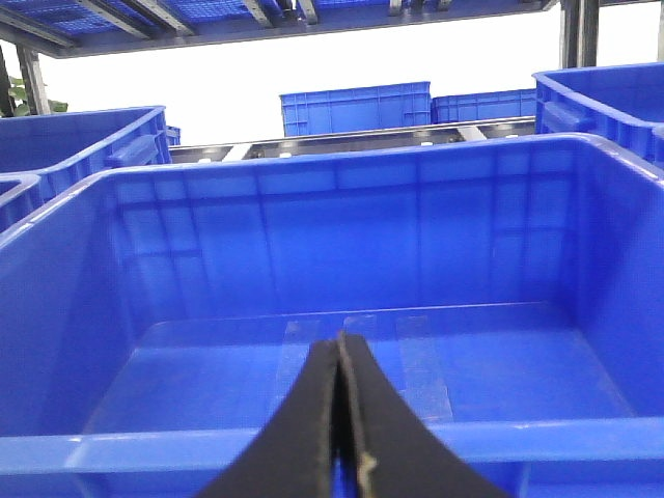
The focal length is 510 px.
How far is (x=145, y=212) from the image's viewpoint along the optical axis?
1.522 ft

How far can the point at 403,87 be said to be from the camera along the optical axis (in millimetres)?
1443

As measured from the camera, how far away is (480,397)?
1.276 ft

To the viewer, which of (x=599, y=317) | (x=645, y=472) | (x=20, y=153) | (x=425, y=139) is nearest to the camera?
(x=645, y=472)

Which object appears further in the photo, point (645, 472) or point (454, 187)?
point (454, 187)

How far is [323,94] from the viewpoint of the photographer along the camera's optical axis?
1.461 m

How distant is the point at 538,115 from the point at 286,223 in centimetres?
42.8

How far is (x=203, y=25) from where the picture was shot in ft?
6.585

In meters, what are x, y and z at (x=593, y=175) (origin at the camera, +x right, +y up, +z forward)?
(0.207, 0.048, 0.403)

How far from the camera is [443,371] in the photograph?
0.417 meters

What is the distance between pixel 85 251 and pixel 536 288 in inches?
15.56

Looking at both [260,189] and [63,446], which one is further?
[260,189]

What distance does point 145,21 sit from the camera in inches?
75.39

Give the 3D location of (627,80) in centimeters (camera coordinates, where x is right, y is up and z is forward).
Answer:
(41.1, 21.6, 71.0)

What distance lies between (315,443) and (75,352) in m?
0.369

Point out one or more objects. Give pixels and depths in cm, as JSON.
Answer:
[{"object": "box", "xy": [332, 176], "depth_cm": 44.0}]

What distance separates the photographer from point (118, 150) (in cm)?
59.9

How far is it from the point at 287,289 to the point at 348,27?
1.726 meters
